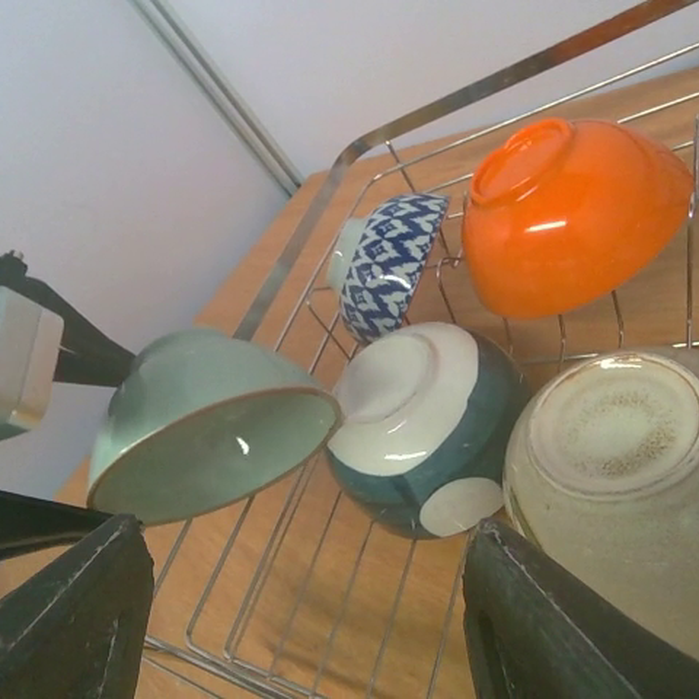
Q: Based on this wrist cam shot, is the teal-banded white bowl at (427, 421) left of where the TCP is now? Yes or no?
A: No
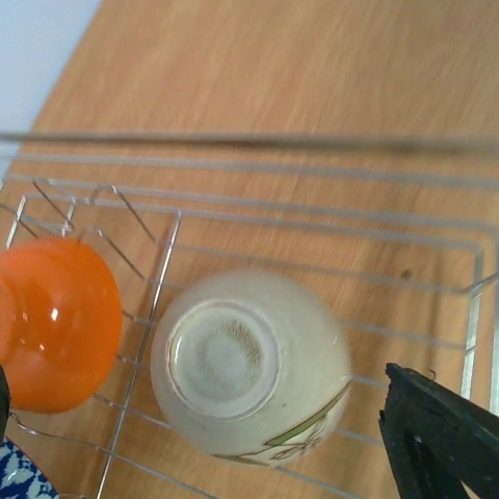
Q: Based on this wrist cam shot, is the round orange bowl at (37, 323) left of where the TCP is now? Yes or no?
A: Yes
